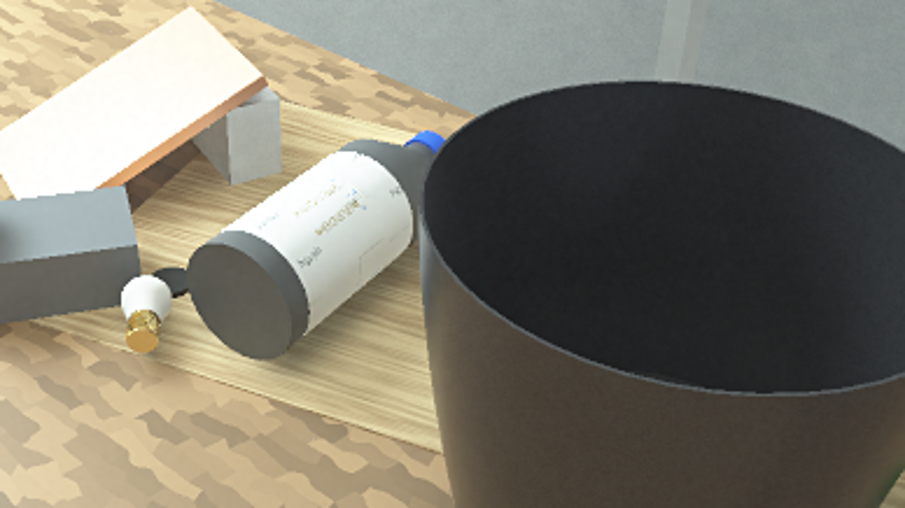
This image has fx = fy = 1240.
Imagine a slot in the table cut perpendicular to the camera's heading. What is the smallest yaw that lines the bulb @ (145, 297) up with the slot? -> ~83°
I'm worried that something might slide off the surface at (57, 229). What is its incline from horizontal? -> ~0°
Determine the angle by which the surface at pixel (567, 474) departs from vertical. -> ~7°
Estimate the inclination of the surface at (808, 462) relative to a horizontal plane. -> ~85°
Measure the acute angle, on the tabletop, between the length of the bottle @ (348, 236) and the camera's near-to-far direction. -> ~29°
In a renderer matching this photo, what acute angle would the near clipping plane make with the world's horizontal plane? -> ~55°
